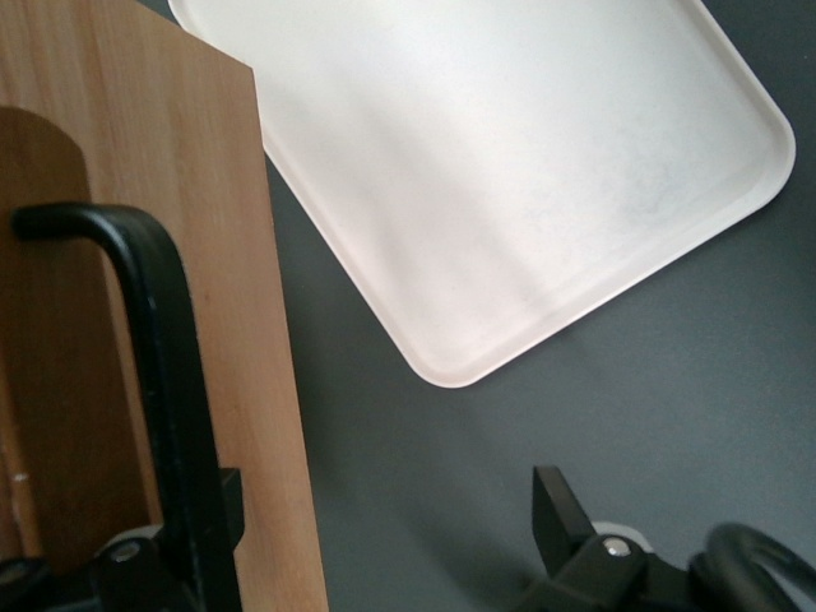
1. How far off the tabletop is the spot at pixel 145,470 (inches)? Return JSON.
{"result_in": 9.5}
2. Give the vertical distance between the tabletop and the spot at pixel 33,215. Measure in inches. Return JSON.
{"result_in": 10.1}
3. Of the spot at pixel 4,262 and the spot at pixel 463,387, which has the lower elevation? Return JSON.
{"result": "spot at pixel 463,387"}
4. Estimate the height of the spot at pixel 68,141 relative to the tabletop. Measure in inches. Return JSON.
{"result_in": 9.4}
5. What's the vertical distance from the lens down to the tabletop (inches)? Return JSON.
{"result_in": 13.3}
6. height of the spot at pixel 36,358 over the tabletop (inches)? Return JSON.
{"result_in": 10.3}
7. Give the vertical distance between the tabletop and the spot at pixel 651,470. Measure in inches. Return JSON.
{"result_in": 0.0}
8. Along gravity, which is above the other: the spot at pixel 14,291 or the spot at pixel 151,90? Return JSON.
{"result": "spot at pixel 14,291"}
